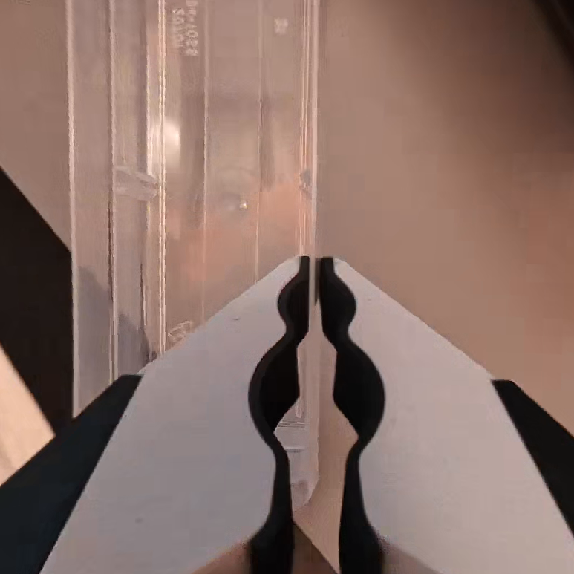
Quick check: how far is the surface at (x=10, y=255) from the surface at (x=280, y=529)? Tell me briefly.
It comes to 0.309 metres.
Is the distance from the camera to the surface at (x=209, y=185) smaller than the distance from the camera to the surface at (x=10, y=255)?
Yep.
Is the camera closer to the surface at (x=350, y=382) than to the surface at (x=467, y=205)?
Yep.
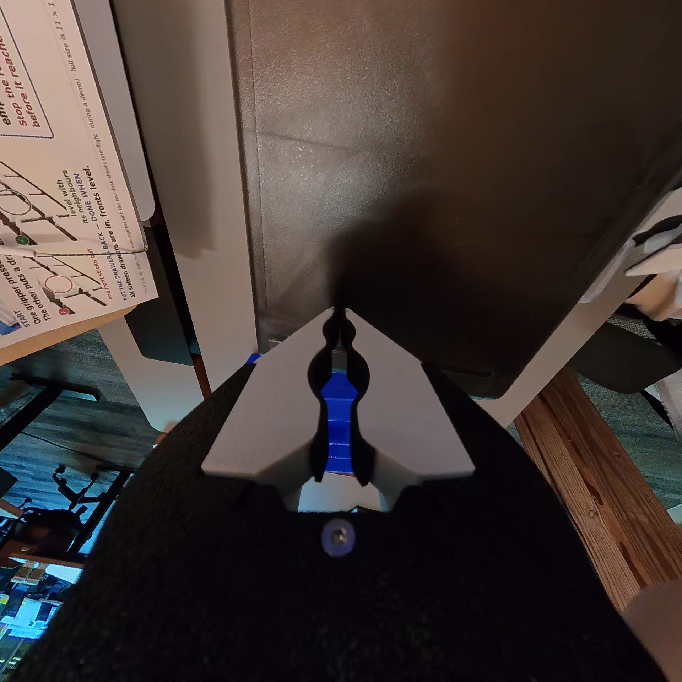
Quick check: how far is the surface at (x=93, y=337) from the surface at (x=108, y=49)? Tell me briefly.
It comes to 1.820 metres.
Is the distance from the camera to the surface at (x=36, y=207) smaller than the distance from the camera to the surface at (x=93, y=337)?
Yep.
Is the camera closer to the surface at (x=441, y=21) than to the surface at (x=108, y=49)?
Yep.
